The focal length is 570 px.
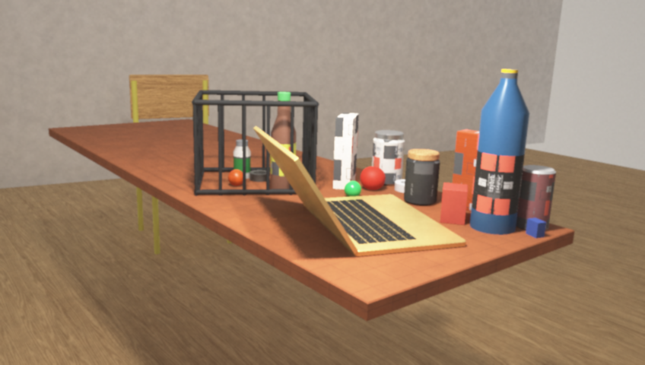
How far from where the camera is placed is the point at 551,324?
2.249 m

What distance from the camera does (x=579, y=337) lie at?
2.157 m

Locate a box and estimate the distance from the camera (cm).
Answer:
(345, 149), 136.0 cm

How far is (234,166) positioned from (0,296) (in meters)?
1.490

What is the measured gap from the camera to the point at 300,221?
44.70 inches

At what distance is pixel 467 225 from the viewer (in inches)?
45.15

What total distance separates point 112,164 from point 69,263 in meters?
1.320

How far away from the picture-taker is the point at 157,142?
1.898 meters

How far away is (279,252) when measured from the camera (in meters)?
0.972

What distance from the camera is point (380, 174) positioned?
1.366m

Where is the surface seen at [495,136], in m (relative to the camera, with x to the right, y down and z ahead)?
(0.322, -0.086, 1.058)

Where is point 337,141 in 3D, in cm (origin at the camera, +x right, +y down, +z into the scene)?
(3.5, -9.7, 136.0)

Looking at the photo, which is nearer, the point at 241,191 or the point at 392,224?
the point at 392,224

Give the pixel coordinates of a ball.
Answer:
(235, 177)

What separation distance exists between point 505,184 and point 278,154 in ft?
1.415

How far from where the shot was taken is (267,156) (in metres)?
1.291

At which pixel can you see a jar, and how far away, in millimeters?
[389, 154], 1411 millimeters

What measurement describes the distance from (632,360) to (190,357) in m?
1.548

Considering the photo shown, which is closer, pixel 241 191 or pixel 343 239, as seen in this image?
pixel 343 239

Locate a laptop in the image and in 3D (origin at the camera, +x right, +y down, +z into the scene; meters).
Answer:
(363, 214), at (0.084, 0.065, 1.150)
